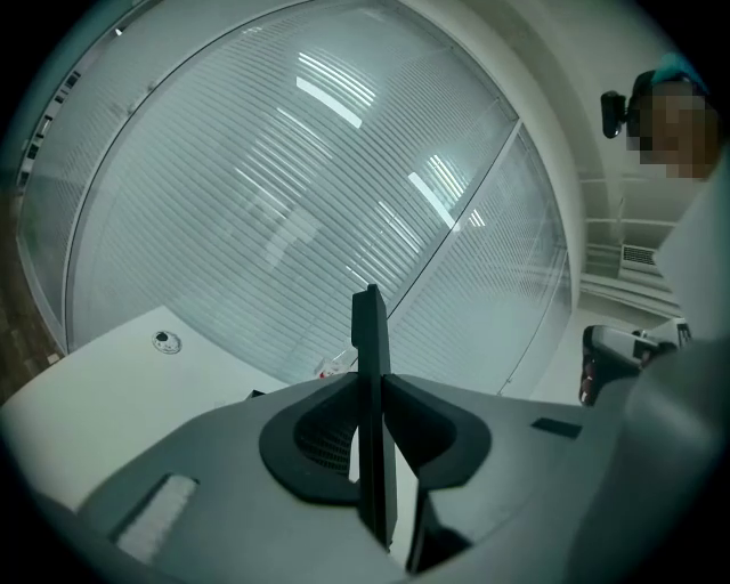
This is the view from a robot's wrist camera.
> Estimate the true distance between point (435,274) and the handset at (371,375). [meters] Answer in JSON.
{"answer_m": 0.483}
> Out of point (424,160) and the handset at (371,375), which is closer in? Answer in JSON.
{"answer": "handset at (371,375)"}
> Say how far point (424,160) is from point (391,262). [meters] Answer in JSON.
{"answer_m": 0.332}
> Which has the larger depth value, point (391,262) or point (319,252)? Answer in JSON.
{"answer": "point (391,262)"}
> Checking: how far is point (435,274) from my camera right now in meters? Answer in JSON.
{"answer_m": 0.523}
> depth from camera for point (483,349)
[meters] Answer in JSON.
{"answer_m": 0.695}
